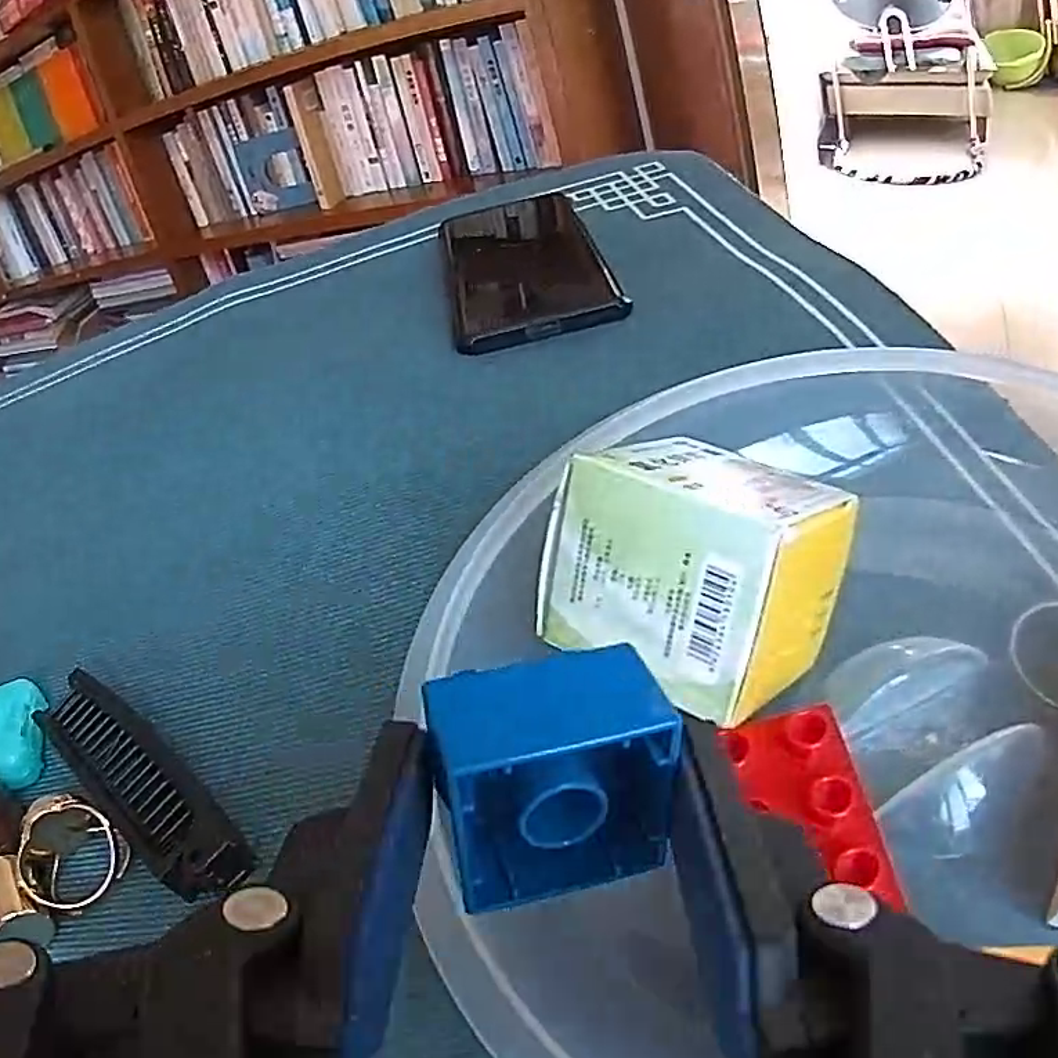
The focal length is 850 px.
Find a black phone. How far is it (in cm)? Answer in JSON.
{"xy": [527, 268], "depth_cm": 39.3}
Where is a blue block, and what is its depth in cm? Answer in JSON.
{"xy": [546, 773], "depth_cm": 10.7}
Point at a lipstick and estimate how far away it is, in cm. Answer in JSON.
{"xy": [3, 863], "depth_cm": 18.7}
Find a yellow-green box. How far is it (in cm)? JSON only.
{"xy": [685, 576], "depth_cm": 16.2}
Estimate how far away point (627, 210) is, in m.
0.450
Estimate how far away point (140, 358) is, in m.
0.463
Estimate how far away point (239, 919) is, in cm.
7.3
